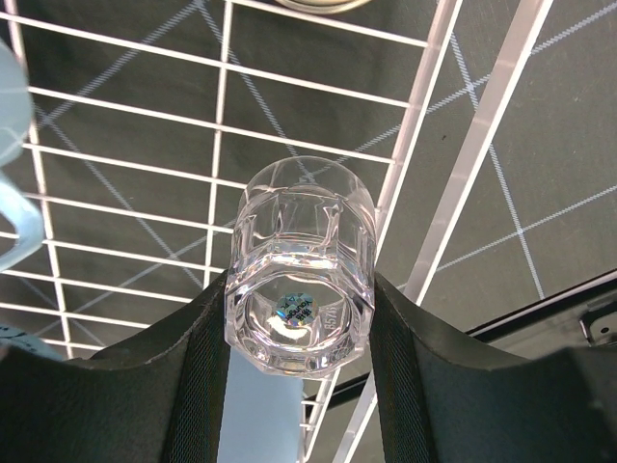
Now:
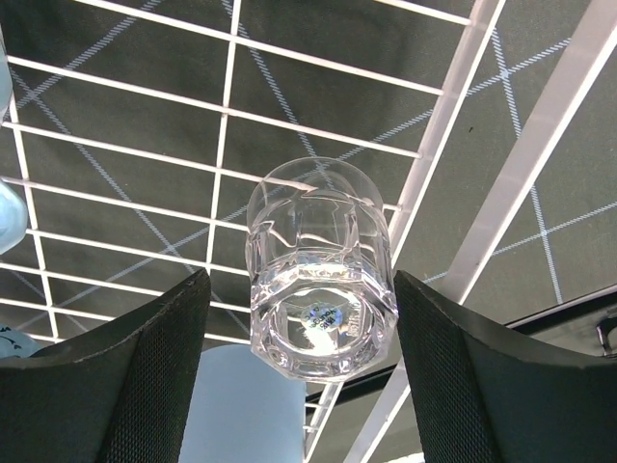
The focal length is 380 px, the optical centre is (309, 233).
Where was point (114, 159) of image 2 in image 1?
[119, 174]
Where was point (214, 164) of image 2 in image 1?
[210, 175]
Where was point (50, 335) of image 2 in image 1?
[62, 339]
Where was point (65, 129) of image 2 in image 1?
[76, 149]
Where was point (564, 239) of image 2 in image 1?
[540, 237]
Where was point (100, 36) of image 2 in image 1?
[108, 66]
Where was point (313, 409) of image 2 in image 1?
[311, 406]
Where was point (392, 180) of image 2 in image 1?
[374, 186]
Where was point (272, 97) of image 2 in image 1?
[262, 115]
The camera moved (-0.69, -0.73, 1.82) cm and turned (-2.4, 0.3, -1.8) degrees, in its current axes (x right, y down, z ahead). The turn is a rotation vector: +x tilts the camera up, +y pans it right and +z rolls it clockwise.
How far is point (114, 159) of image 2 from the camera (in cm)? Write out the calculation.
Match in image 1: (119, 174)
Lens distortion: small
With the camera's turn undone = (119, 174) rotated by (2.4, -0.3, 1.8) degrees = (117, 151)
Disparity in y = 151 − 159 = -8 px, too small to triangulate
Depth by eye ≈ 20.9 cm
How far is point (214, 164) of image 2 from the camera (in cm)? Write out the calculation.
Match in image 1: (210, 175)
Lens distortion: small
With the camera's turn undone = (210, 175) rotated by (2.4, -0.3, 1.8) degrees = (209, 155)
Disparity in y = 155 − 164 = -9 px, too small to triangulate
Depth by eye ≈ 21.1 cm
